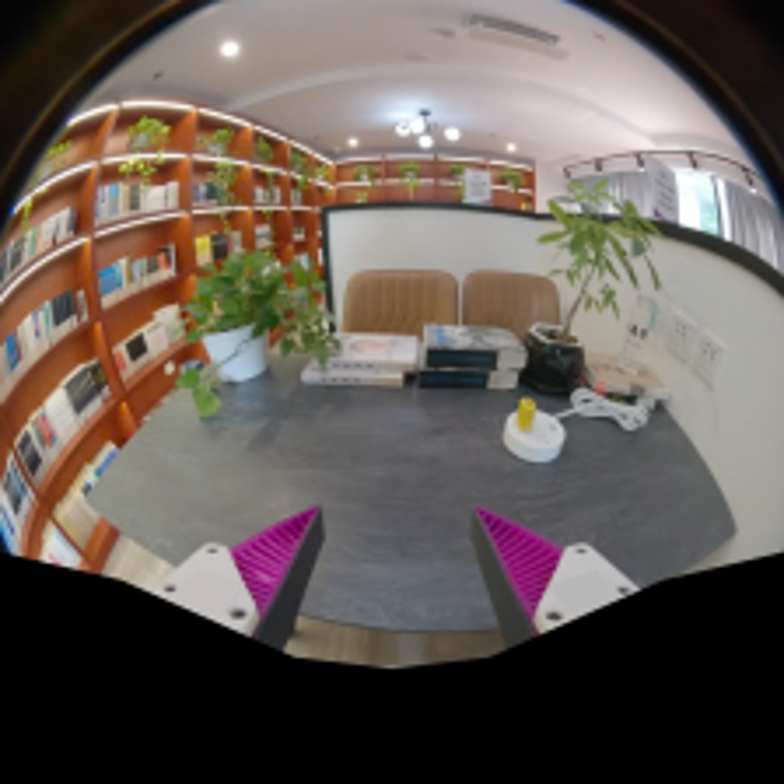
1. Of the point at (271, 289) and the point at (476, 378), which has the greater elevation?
the point at (271, 289)
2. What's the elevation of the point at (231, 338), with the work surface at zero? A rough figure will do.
about 11 cm
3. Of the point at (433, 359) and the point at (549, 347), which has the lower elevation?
the point at (433, 359)
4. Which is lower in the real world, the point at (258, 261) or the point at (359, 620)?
the point at (359, 620)
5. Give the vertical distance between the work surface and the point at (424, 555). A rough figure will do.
about 0 cm
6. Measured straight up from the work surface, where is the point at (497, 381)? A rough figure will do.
about 2 cm
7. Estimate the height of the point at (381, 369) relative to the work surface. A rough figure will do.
about 3 cm
